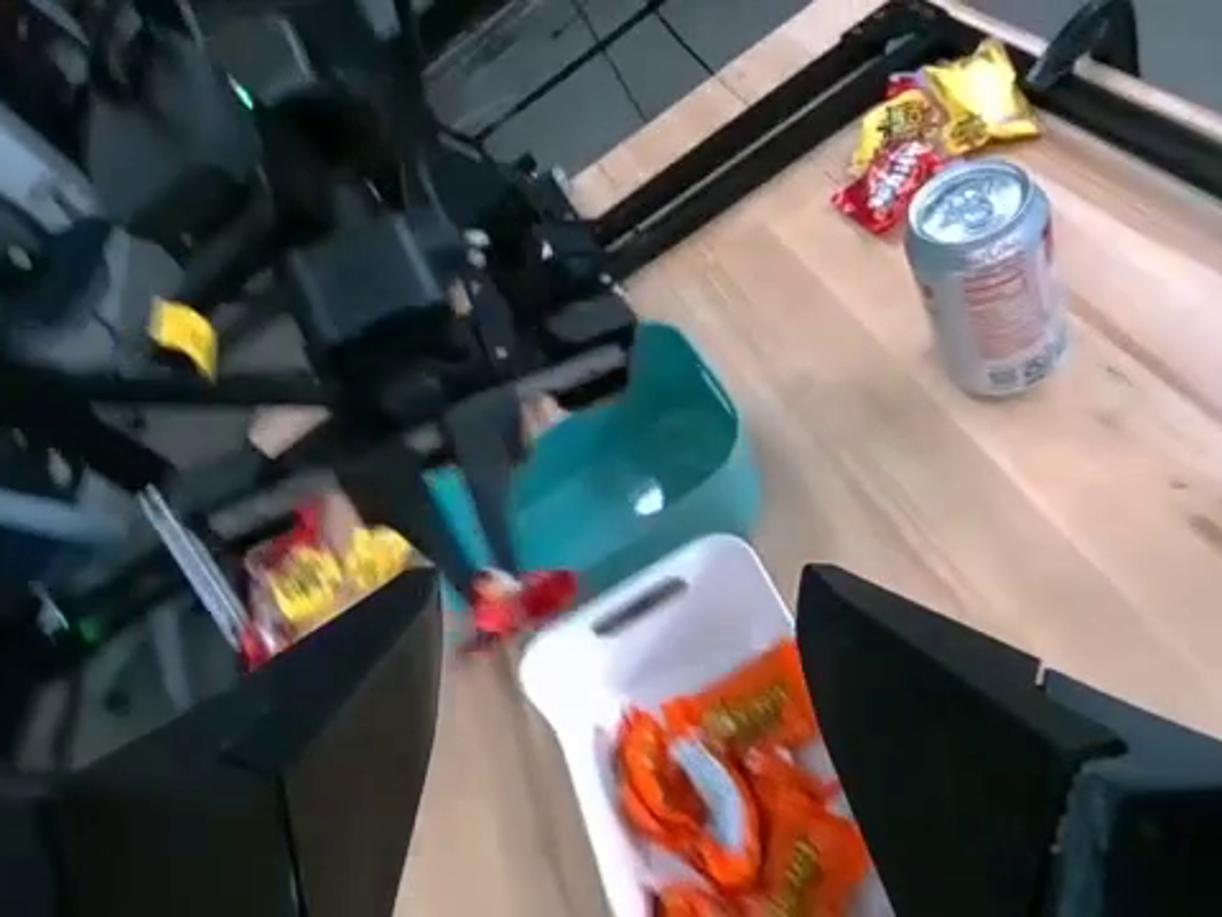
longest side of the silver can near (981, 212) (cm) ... 12.7
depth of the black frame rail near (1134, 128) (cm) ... 49.9
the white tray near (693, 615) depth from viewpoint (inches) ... 17.8
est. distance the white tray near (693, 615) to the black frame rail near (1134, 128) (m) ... 0.401
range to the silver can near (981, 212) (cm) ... 38.7
